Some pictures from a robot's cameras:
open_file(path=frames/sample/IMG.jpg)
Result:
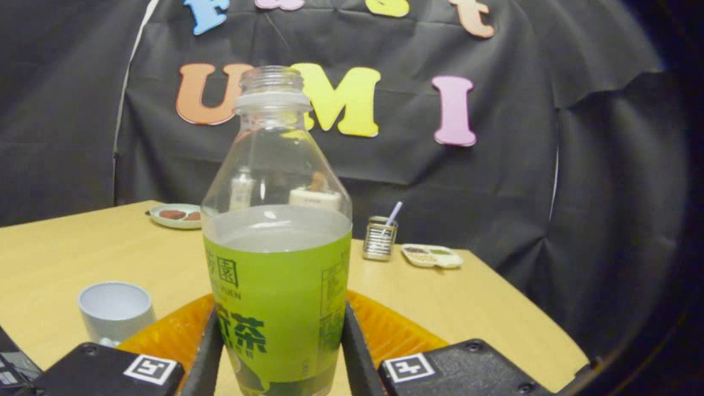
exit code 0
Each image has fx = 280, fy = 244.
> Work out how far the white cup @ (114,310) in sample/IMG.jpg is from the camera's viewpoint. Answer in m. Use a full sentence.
The white cup @ (114,310) in sample/IMG.jpg sits 0.165 metres from the camera.
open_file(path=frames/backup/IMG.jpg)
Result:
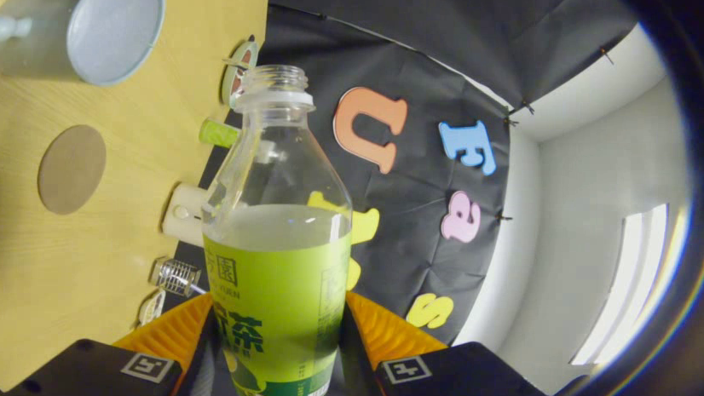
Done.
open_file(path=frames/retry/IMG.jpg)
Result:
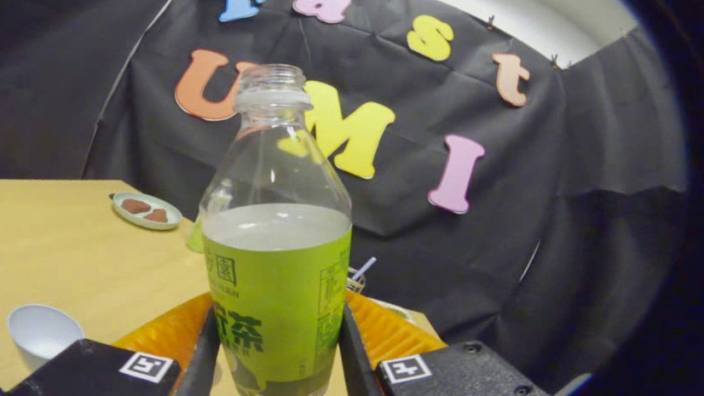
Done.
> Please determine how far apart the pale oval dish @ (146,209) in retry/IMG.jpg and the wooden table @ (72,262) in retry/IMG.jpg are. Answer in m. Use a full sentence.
The vector from the pale oval dish @ (146,209) in retry/IMG.jpg to the wooden table @ (72,262) in retry/IMG.jpg has a length of 0.355 metres.
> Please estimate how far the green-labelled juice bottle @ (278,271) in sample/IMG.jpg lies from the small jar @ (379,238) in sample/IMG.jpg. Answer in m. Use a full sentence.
In the real scene, the green-labelled juice bottle @ (278,271) in sample/IMG.jpg and the small jar @ (379,238) in sample/IMG.jpg are separated by 0.576 metres, point to point.
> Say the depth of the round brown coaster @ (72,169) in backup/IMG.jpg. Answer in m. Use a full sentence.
The depth of the round brown coaster @ (72,169) in backup/IMG.jpg is 0.193 metres.
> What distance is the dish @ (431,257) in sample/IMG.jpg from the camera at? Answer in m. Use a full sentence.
The dish @ (431,257) in sample/IMG.jpg appears at a camera distance of 0.638 metres.
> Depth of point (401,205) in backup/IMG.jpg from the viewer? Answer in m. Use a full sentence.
The picture puts point (401,205) in backup/IMG.jpg at a depth of 1.025 metres.
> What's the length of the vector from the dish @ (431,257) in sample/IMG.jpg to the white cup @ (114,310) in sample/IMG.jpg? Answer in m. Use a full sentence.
Taking depth into account, the dish @ (431,257) in sample/IMG.jpg and the white cup @ (114,310) in sample/IMG.jpg are 0.629 metres apart.
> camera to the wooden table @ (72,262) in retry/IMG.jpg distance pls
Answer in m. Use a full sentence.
The scene depth at the wooden table @ (72,262) in retry/IMG.jpg is 0.269 metres.
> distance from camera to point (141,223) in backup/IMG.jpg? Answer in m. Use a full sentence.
From where the picture was taken, point (141,223) in backup/IMG.jpg is about 0.454 metres away.
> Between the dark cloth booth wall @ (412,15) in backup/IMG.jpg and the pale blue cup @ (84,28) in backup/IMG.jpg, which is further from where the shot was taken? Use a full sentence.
Of the pale blue cup @ (84,28) in backup/IMG.jpg and the dark cloth booth wall @ (412,15) in backup/IMG.jpg, the more remote from the camera is the dark cloth booth wall.
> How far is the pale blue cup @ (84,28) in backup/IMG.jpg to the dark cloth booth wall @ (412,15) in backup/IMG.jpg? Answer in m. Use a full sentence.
The Euclidean distance from the pale blue cup @ (84,28) in backup/IMG.jpg to the dark cloth booth wall @ (412,15) in backup/IMG.jpg measures 1.176 metres.
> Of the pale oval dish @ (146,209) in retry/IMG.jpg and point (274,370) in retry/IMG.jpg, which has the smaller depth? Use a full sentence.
Looking at the pale oval dish @ (146,209) in retry/IMG.jpg and point (274,370) in retry/IMG.jpg, the camera sits closer to point (274,370) in retry/IMG.jpg.
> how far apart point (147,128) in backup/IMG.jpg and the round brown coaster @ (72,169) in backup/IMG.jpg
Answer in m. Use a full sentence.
Measured point to point, point (147,128) in backup/IMG.jpg and the round brown coaster @ (72,169) in backup/IMG.jpg are 0.196 metres apart.
